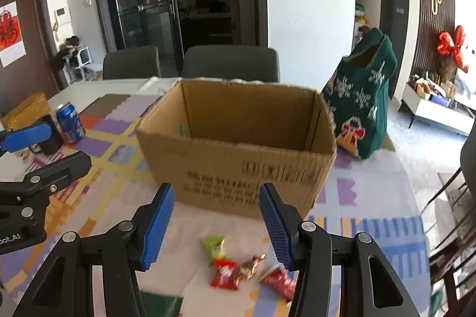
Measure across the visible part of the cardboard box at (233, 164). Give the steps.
Actual span ~ 19.3 cm
Opposite edges: (231, 213), (239, 82)
Apparent span = sqrt((239 - 231)**2 + (213 - 82)**2) = 131 px
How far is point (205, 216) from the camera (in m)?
0.28
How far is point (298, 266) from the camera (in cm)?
6.1
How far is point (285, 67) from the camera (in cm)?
128.4
